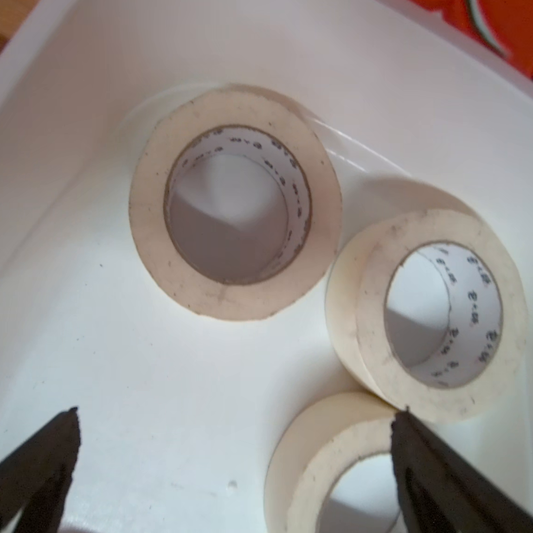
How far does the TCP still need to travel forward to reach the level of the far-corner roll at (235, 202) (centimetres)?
13.1
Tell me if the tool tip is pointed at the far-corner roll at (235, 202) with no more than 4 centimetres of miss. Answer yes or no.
Yes.
